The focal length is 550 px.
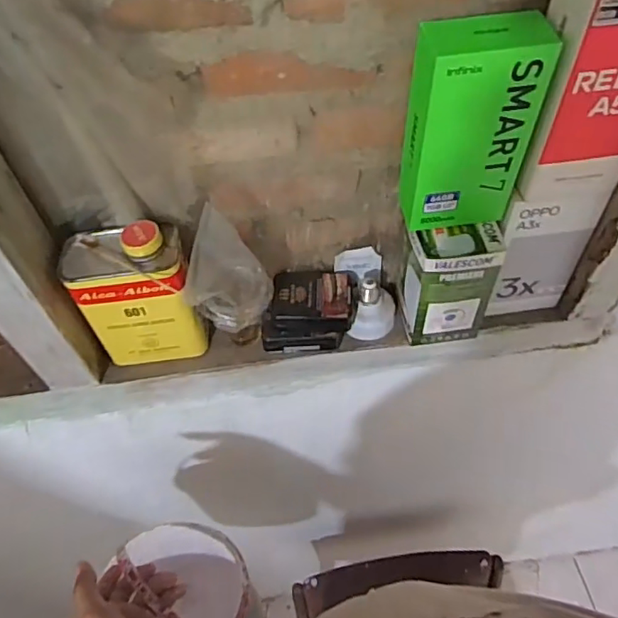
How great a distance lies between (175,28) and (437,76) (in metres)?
0.221

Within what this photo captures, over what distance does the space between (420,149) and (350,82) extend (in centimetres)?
11.3

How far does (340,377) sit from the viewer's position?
70.3 cm

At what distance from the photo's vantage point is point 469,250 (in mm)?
543

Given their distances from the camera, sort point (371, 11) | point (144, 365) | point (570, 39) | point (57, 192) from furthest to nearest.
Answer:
point (144, 365) → point (57, 192) → point (371, 11) → point (570, 39)

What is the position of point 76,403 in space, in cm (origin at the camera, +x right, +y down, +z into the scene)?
(-28.2, 11.5, 67.2)

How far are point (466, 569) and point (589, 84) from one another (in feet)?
3.478

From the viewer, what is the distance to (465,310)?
1.986 ft

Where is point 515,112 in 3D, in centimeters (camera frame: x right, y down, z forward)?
(16.9, -16.1, 44.8)

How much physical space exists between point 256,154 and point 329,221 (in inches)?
5.03

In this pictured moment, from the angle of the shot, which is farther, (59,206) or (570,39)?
(59,206)

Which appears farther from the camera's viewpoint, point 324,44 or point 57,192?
point 57,192

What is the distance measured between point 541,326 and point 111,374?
52.1cm

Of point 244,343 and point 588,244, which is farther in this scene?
point 244,343

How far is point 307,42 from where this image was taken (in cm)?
47.7

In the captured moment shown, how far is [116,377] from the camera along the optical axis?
2.190 feet

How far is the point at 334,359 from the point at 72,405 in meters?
0.322

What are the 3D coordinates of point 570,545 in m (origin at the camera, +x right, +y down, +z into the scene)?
(0.942, 0.852, 1.991)

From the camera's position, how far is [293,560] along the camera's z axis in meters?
1.400

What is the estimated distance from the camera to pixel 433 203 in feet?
1.702

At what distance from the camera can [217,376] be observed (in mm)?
664

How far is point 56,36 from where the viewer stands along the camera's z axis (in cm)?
41.1

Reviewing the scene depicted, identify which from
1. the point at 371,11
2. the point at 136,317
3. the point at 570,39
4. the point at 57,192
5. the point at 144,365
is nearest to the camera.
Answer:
the point at 570,39
